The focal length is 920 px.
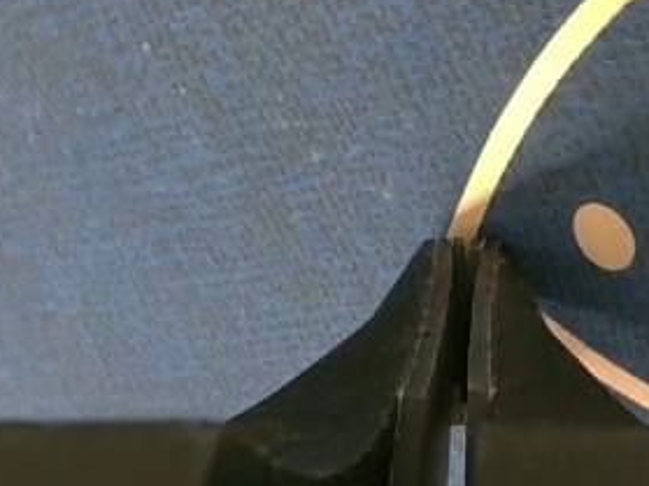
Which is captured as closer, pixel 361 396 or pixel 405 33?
pixel 361 396

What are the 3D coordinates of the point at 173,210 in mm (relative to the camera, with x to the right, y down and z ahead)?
(-27, -6, 178)

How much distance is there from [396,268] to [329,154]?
0.90 inches

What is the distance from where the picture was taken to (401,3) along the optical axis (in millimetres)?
129

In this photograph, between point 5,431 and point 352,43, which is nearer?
point 5,431

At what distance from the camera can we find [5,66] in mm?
179

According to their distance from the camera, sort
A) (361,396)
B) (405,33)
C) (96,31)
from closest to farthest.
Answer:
(361,396)
(405,33)
(96,31)

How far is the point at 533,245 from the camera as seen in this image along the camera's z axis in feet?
0.45

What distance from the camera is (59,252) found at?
0.20 metres

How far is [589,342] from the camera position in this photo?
0.467ft

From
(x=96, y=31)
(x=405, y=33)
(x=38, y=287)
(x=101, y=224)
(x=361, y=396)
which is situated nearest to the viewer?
(x=361, y=396)

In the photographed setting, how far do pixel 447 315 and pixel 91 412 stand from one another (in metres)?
0.14

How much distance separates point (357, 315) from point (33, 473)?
0.435 feet

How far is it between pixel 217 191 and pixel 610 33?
80mm

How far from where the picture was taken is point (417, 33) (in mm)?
130

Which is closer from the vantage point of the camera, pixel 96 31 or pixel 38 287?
pixel 96 31

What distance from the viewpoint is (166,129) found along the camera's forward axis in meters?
0.17

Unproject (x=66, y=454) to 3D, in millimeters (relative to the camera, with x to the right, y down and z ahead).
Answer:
(-9, 8, 37)

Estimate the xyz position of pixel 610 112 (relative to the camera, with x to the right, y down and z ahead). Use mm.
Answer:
(39, -18, 120)

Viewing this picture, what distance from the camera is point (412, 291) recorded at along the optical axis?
12.0 cm

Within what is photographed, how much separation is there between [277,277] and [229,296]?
14 millimetres

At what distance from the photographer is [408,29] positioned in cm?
13.0

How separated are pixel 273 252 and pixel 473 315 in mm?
65
